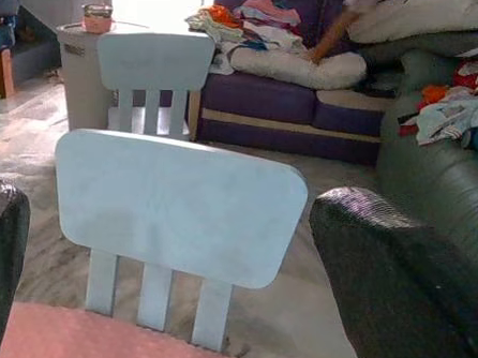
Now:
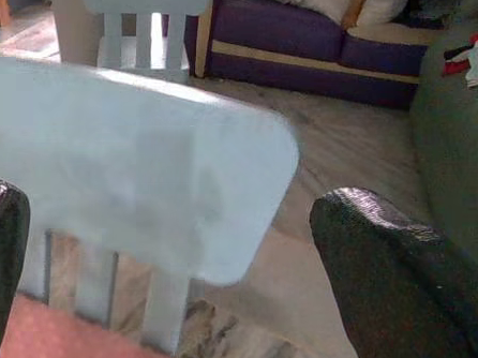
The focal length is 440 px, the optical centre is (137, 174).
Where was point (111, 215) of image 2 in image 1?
[173, 241]
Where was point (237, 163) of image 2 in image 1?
[267, 197]
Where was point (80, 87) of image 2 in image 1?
[154, 149]
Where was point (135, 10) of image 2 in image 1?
[145, 87]
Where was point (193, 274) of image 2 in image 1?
[235, 282]
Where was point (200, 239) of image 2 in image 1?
[241, 254]
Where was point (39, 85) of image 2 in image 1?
[123, 148]
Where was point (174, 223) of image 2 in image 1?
[221, 243]
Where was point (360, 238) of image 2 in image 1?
on the gripper
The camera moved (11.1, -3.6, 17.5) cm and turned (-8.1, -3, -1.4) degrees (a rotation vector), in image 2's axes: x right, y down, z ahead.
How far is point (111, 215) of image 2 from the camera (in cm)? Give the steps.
Match in image 1: (173, 241)
Lens distortion: small
Corrected for the turn = (173, 241) rotated by (8.1, 3, 1.4) degrees = (195, 180)
Parallax in x = 195 - 111 = 84 px
Pixels from centre = 195 - 137 = 58 px
Depth = (focal length * move right - pixels from centre * move ahead) / parallax = (440 * 11.1 - 58 * 17.5) / 84 = (4884 - 1015) / 84 = 3869 / 84 = 46.1 cm
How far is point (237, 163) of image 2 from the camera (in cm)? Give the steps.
Match in image 1: (267, 197)
Lens distortion: small
Corrected for the turn = (267, 197) rotated by (8.1, 3, 1.4) degrees = (293, 138)
Parallax in x = 293 - 237 = 56 px
Pixels from centre = 293 - 137 = 156 px
Depth = (focal length * move right - pixels from centre * move ahead) / parallax = (440 * 11.1 - 156 * 17.5) / 56 = (4884 - 2730) / 56 = 2154 / 56 = 38.5 cm
